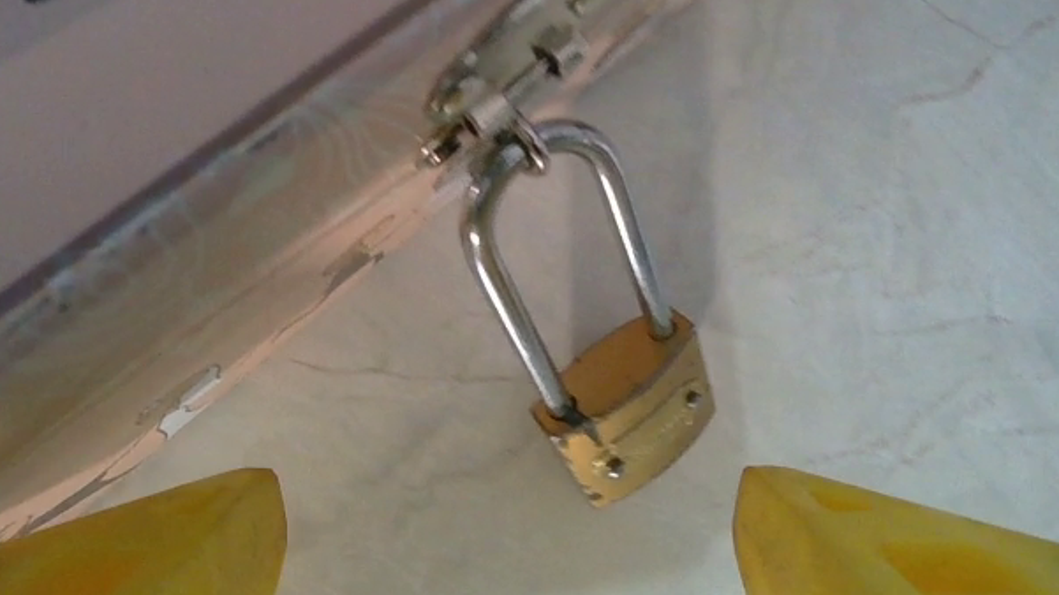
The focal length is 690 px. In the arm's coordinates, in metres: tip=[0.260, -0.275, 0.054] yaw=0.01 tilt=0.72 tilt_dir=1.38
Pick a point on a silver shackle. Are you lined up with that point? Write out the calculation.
Silver shackle: at (490, 180)
Going straight down, the gripper lands at: (474, 483)
Offset right in the picture ≈ -0.005 m, ignoring height (the point only appears right of the landing spot because of the viewpoint)
Offset up in the picture ≈ 0.039 m
Picture right, in the arm's axes = (cos(yaw), sin(yaw)) = (cos(0.01), sin(0.01)) = (1.000, 0.010)
Picture up, in the arm's axes = (-sin(yaw), cos(yaw)) = (-0.010, 1.000)
Move = offset right · picture right + offset up · picture up = -0.005 · (1.000, 0.010) + 0.039 · (-0.010, 1.000) = (-0.005, 0.039) m
Goal = tip + move = (0.260, -0.275) + (-0.005, 0.039) = (0.255, -0.236) m
Distance to move = √((-0.005)² + 0.039²) = 0.039 m
Lined up (within 0.02 m)? 0.039 ≥ 0.02, so no
